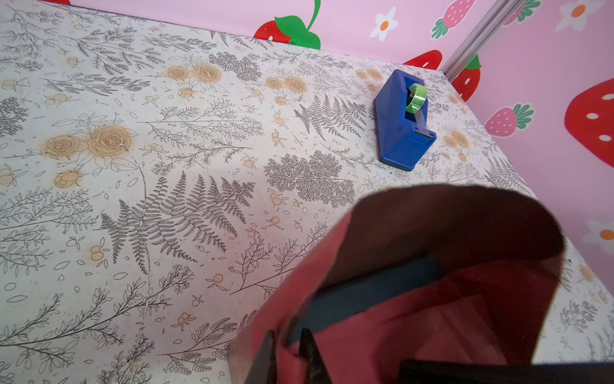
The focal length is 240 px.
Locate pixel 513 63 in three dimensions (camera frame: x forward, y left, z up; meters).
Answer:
(0.614, -0.479, 0.279)

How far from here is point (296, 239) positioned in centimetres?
27.6

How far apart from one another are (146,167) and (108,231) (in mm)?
74

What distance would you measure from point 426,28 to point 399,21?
8.6 cm

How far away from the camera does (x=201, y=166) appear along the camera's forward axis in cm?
27.9

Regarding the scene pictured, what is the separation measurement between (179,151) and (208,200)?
7.1cm

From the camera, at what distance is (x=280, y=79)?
1.379 feet

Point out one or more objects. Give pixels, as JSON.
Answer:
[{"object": "paper", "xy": [455, 226]}]

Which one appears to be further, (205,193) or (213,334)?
(205,193)

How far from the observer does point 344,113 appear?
435mm

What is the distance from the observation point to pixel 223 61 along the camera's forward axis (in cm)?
39.1

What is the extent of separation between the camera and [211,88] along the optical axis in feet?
1.147

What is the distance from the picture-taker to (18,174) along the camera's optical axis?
20.4 cm

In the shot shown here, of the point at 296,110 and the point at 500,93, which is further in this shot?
the point at 500,93

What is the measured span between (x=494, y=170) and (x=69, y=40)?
2.451 feet

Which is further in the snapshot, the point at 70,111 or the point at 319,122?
the point at 319,122

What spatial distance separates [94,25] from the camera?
1.080ft

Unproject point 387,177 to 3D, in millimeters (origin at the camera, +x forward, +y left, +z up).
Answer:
(389, -125, 20)
